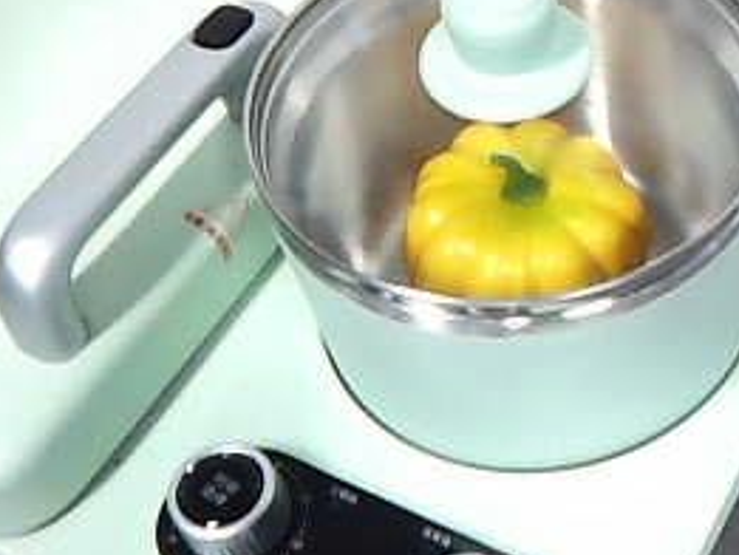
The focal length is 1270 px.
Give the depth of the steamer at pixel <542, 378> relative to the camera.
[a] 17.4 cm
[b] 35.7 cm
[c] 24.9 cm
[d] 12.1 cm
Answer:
b
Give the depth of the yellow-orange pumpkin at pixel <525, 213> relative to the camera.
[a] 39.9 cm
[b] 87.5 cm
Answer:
a
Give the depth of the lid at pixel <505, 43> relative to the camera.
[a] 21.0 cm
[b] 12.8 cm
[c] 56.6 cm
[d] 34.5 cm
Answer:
d
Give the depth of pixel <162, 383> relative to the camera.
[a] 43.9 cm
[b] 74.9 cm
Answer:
a
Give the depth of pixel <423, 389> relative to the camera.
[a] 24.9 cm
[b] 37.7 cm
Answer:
b
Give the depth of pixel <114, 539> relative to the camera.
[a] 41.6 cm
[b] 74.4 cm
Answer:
a
